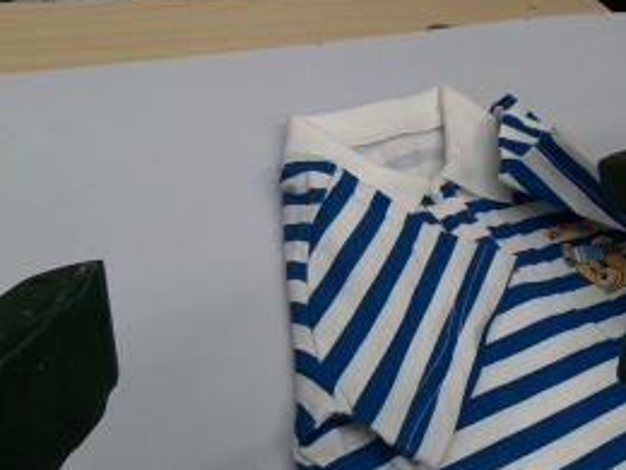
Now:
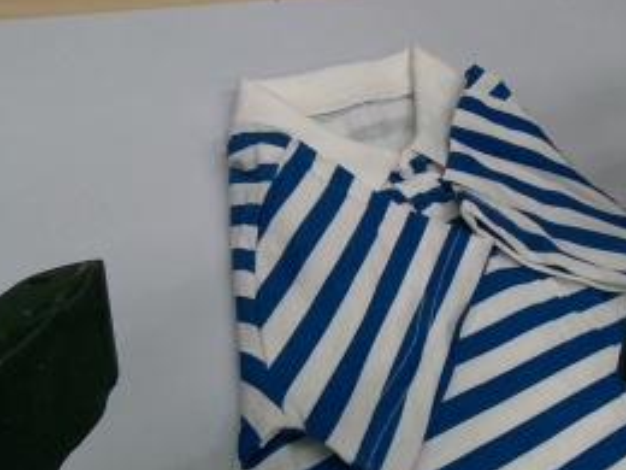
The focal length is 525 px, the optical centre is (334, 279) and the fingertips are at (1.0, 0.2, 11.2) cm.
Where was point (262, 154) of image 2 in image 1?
[312, 180]
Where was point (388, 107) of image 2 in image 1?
[420, 139]
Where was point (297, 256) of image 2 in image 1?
[343, 268]
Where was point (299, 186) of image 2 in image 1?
[344, 208]
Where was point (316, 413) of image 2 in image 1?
[362, 401]
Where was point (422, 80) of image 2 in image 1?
[450, 115]
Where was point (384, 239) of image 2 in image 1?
[418, 255]
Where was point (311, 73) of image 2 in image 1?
[352, 109]
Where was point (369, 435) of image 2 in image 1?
[407, 422]
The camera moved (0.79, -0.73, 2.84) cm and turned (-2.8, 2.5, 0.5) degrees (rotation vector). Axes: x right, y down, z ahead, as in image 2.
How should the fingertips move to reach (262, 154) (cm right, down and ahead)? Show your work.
Match in image 1: (312, 180)
Lens distortion: small
Without the rotation = (312, 180) rotated by (2.8, -2.5, -0.5) degrees = (288, 153)
Disparity in x = 288 - 262 = 26 px
Pixels from centre = 288 - 334 = -46 px
Depth = (focal length · move right - pixels from centre · move ahead) / disparity = (525 · 0.79 - (-46) · 2.84) / 26 = (414.75 - (-130.64)) / 26 = 545.39 / 26 = 21.0 cm
Right of the camera = (x - centre x) · depth / focal length = (262 - 334) · 21.0 / 525 = -2.9 cm
Down from the camera = (y - centre y) · depth / focal length = (154 - 279) · 21.0 / 525 = -5.0 cm
Offset = (right, down, depth) - fingertips = (-2.9, -5.0, 21.0) - (1.0, 0.2, 11.2) = (-3.9, -5.2, 9.8) cm
Would the fingertips close on that exact spot? no
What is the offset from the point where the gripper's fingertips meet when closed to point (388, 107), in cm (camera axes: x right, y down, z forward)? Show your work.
Match in image 1: (420, 139)
Lens distortion: small
Without the rotation = (420, 139) rotated by (2.8, -2.5, -0.5) degrees = (396, 111)
Disparity in x = 396 - 388 = 8 px, too small to triangulate
Depth by eye ≈ 27.0 cm
Right of the camera = (x - centre x) · depth / focal length = (388 - 334) · 27.0 / 525 = 2.8 cm
Down from the camera = (y - centre y) · depth / focal length = (107 - 279) · 27.0 / 525 = -8.8 cm
Offset = (right, down, depth) - fingertips = (2.8, -8.8, 27.0) - (1.0, 0.2, 11.2) = (1.8, -9.0, 15.8) cm
Would the fingertips close on that exact spot? no
